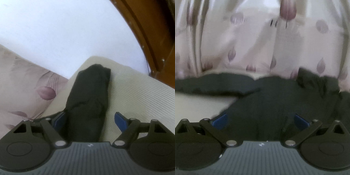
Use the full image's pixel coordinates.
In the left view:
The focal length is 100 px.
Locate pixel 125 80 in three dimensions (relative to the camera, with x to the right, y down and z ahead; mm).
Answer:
(85, -16, 214)

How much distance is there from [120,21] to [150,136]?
509 millimetres

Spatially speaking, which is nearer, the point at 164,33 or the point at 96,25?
the point at 96,25

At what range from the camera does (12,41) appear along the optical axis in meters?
0.271

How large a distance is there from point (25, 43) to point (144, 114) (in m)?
0.422

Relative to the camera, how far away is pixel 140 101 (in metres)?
0.163

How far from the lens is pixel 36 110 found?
40.7cm

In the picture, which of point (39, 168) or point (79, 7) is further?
point (79, 7)

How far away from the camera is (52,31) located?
324 mm

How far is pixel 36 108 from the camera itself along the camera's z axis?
40.4cm

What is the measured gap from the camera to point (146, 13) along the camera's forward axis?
0.394m

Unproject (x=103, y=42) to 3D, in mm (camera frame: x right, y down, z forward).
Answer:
(68, -202, 414)

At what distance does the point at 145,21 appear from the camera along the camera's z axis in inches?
16.37

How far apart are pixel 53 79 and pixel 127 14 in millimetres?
487

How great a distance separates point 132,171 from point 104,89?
0.185 meters

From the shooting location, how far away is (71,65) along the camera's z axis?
1.346 ft

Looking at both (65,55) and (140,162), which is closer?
(140,162)
